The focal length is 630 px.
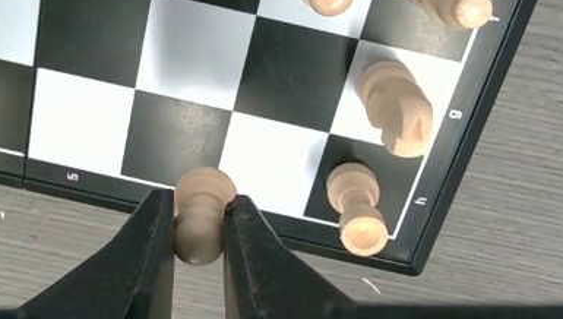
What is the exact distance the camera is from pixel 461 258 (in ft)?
0.81

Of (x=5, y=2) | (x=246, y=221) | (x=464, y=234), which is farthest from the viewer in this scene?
(x=464, y=234)

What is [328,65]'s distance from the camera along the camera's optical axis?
19.5 cm

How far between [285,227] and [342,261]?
0.120ft

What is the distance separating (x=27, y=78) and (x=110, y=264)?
0.12 meters

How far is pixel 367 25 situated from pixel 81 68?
0.291 ft

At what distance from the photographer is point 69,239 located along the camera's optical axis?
23.8 cm

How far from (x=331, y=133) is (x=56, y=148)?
9.0 centimetres

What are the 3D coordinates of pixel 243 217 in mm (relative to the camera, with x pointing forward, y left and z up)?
(122, 8, -11)

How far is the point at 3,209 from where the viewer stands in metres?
0.23

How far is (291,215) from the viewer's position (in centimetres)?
21.8

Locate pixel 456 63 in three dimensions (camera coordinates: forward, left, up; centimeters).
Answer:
(19.5, -5.2, 2.9)

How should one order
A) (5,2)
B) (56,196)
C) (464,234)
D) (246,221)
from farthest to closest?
(464,234)
(56,196)
(5,2)
(246,221)

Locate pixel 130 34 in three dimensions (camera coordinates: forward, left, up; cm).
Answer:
(18.8, 4.6, 3.8)

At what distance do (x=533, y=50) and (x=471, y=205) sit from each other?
59 millimetres

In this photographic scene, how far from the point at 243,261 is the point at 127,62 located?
112 millimetres

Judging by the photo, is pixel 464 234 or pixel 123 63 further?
pixel 464 234

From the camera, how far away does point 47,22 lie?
0.18m

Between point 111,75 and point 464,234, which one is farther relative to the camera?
point 464,234

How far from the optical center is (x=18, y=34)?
18.6cm

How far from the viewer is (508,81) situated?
0.22 m

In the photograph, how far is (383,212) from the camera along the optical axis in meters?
0.22

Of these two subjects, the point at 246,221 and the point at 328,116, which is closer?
the point at 246,221
